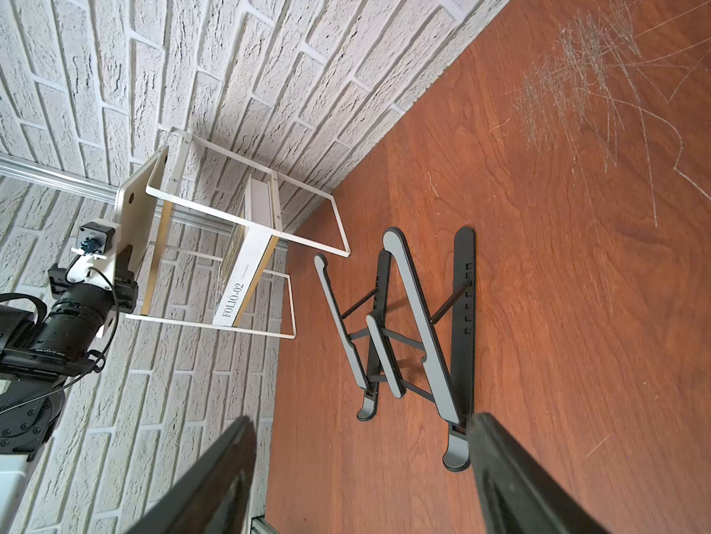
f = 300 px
From where this photo was taken, how far away is the spot at (x=276, y=204)? (Unit: inches) 24.0 inches
Now determine: the spot at (x=259, y=167) or the spot at (x=11, y=428), which is farther from the camera? The spot at (x=259, y=167)
I'd like to know the distance between the spot at (x=412, y=86) and the spot at (x=520, y=70). (Unit: inches) 8.7 inches
between the spot at (x=192, y=513) and the spot at (x=412, y=86) which is further from camera The spot at (x=412, y=86)
ok so the spot at (x=520, y=70) and the spot at (x=184, y=270), which one is further away from the camera in this shot The spot at (x=184, y=270)
